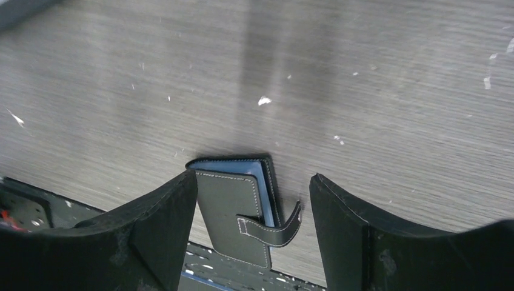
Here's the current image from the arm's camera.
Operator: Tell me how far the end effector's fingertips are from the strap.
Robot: 85 mm.
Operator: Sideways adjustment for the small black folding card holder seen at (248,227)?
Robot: Left by 5 mm.
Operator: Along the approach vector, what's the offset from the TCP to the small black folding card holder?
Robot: 7 mm.
